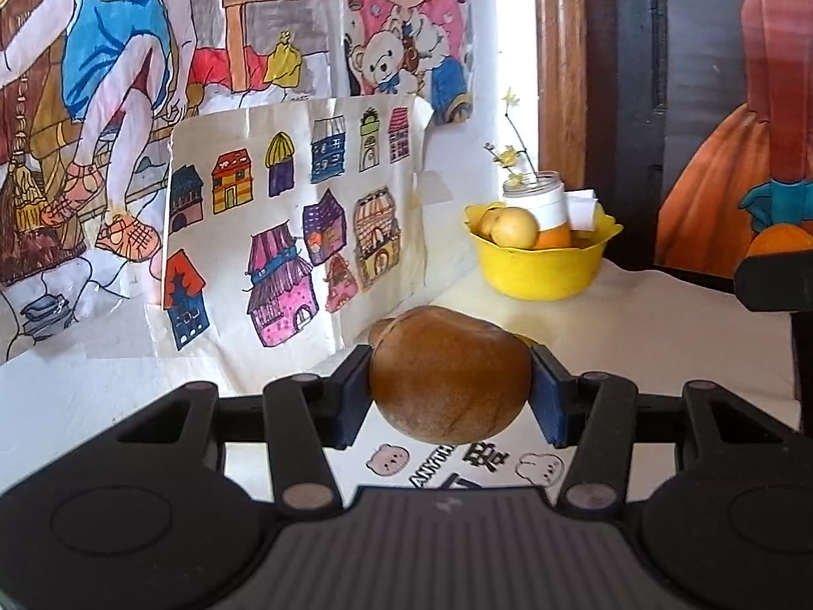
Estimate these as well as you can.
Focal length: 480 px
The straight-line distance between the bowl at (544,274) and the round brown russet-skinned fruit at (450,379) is 49.7 cm.
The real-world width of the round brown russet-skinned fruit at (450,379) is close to 4.5 cm.
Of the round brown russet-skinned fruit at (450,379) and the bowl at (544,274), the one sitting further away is the bowl.
